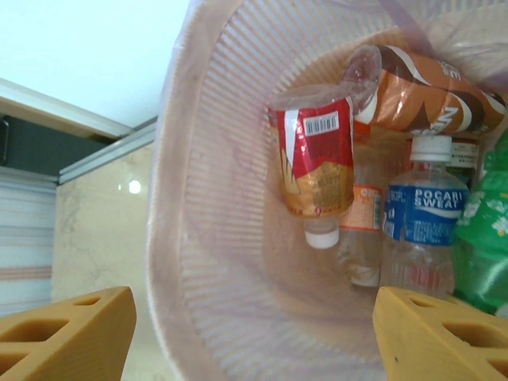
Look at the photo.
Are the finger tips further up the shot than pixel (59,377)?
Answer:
Yep
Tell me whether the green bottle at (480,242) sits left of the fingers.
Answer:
Nope
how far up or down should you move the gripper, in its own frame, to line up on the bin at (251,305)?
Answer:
8.0 cm down
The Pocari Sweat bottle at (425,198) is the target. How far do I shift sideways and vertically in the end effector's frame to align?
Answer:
13.7 cm to the right, then 4.6 cm down
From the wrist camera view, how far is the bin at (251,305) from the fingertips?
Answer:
About 10.9 cm
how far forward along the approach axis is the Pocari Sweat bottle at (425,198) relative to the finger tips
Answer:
About 15.2 cm
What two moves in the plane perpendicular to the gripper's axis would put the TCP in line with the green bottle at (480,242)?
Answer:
15.2 cm to the right, then 5.4 cm down
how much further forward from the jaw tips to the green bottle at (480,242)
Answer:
About 10.3 cm
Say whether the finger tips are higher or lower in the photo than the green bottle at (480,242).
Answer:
Lower
